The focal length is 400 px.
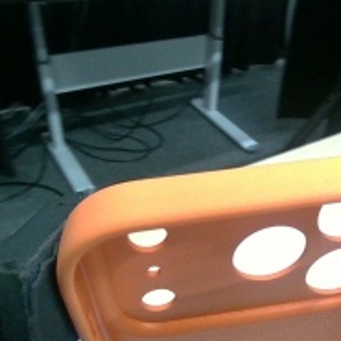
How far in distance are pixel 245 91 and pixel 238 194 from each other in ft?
7.412

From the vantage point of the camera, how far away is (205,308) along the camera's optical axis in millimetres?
84

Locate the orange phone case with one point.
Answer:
(260,271)

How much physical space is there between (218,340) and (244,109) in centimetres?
204.7

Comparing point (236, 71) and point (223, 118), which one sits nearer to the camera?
point (223, 118)

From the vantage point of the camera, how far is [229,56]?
7.775 feet

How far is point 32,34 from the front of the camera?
1.432 meters

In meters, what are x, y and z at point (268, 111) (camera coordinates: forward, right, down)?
(2.055, 0.511, -0.306)

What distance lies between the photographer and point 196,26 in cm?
193.2

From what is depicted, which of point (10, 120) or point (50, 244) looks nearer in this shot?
point (50, 244)

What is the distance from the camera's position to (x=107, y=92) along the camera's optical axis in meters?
2.133

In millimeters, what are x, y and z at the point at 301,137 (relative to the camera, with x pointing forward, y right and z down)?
(1654, 556, -141)

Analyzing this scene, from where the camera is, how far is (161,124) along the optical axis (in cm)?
191.3

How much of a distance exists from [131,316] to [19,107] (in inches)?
77.53

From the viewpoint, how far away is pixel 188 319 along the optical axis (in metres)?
0.086

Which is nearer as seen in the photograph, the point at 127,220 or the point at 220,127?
the point at 127,220

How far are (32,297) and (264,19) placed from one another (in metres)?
2.538

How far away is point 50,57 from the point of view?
152.2 cm
